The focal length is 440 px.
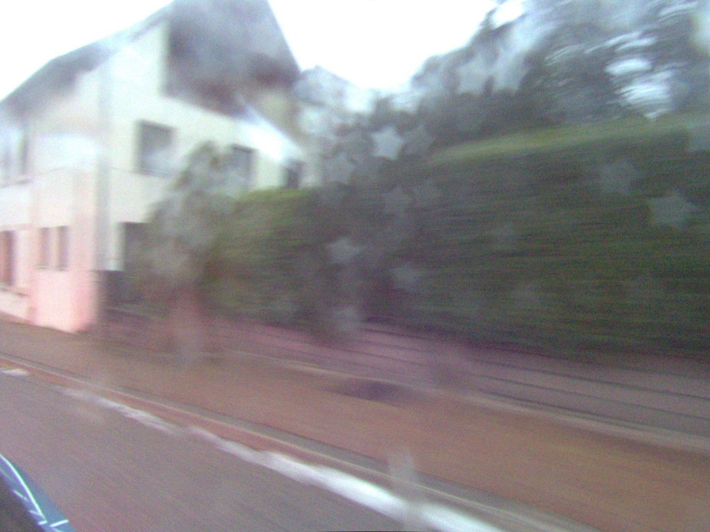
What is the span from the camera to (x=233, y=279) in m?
6.63

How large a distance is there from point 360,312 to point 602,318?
8.32ft

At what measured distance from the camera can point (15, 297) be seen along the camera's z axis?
13.0 m

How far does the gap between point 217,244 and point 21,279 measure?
365 inches

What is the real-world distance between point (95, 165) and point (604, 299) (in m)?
10.7

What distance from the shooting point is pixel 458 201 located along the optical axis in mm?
4290

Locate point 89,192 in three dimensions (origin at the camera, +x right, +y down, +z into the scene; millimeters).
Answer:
(-5937, -1614, 10207)

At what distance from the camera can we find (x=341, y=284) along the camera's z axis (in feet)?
17.1

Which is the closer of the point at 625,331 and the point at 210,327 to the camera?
the point at 625,331

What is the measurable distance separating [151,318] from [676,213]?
24.7ft

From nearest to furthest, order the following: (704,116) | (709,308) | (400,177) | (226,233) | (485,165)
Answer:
1. (709,308)
2. (704,116)
3. (485,165)
4. (400,177)
5. (226,233)

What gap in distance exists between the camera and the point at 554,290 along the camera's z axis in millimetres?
3626

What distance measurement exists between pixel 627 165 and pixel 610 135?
281mm

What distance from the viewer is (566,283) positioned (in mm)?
3564

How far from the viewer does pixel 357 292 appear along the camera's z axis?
5.09 m

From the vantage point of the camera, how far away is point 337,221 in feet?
17.3

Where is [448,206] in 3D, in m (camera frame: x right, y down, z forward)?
(0.93, -0.57, 4.34)

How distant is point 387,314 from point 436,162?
5.68 ft

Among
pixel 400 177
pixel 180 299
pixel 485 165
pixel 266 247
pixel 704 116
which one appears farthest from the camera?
pixel 180 299

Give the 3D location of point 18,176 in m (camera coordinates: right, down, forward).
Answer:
(-9.52, -2.49, 13.02)

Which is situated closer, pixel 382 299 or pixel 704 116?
pixel 704 116

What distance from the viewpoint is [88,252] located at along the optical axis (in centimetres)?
1027

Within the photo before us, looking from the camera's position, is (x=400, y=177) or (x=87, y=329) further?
(x=87, y=329)
